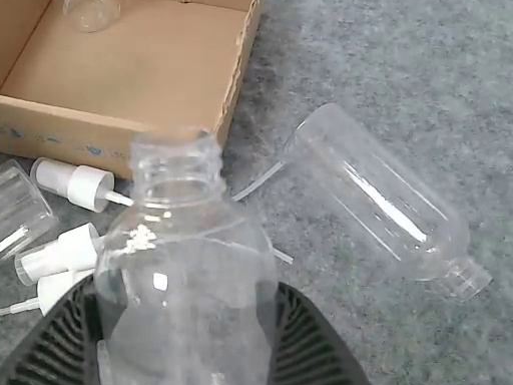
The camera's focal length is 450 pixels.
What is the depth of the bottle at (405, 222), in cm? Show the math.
Real span ≈ 13.6 cm
Endpoints: (298, 127), (480, 290)
Span in the image = √((480 − 298)² + (290 − 127)²) = 244 px
Distance from the camera = focal length × real span / span in the image = 450 × 13.6 / 244 = 25.1 cm
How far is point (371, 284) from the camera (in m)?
0.24
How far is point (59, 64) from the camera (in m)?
0.32
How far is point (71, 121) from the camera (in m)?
0.22
